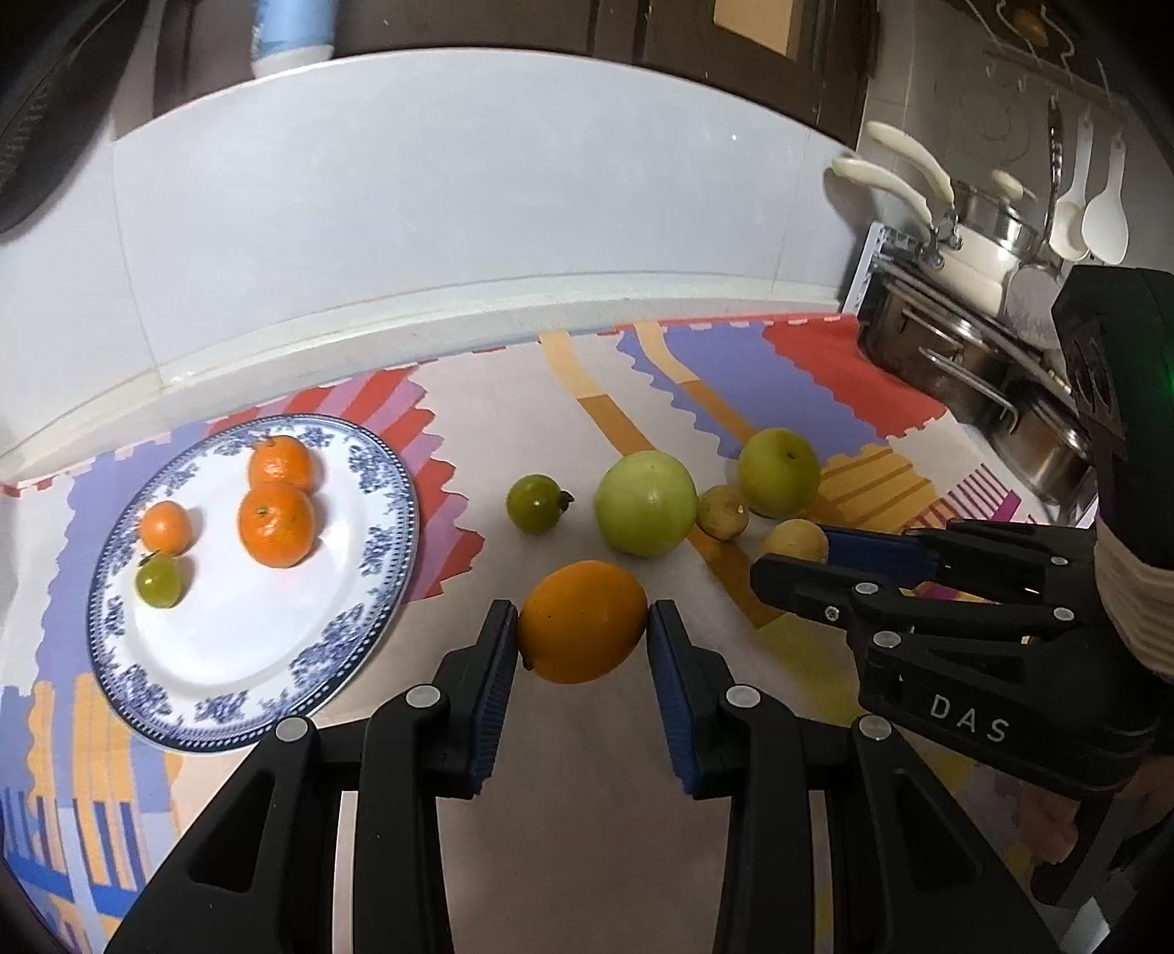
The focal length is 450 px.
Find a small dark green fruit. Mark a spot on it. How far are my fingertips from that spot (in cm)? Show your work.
Where the fingertips would meet: pixel (582, 615), depth ≈ 13.1 cm
Small dark green fruit: pixel (535, 501), depth ≈ 20.9 cm
Forward = object depth − fingertip depth = 20.9 − 13.1 = 7.8 cm
Right of the fingertips ≈ -2.2 cm
Down from the fingertips ≈ -3.3 cm
Distance = √(forward² + right² + down²) = √(7.8² + (-2.2)² + (-3.3)²) = 8.8 cm
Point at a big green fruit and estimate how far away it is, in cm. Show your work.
Pixel: (644, 501)
Opposite edges: (628, 455), (664, 555)
Size in pixels = √((664 − 628)² + (555 − 455)²) = 106 px
True size ≈ 4.9 cm
Depth = focal length × true size / size in pixels = 450 × 4.9 / 106 = 20.8 cm
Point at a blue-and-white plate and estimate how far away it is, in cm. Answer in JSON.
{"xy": [219, 660], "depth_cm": 14.3}
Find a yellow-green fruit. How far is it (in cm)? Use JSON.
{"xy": [777, 472], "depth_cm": 21.9}
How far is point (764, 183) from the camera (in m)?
0.329
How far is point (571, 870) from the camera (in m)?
0.114
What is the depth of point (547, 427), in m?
0.285
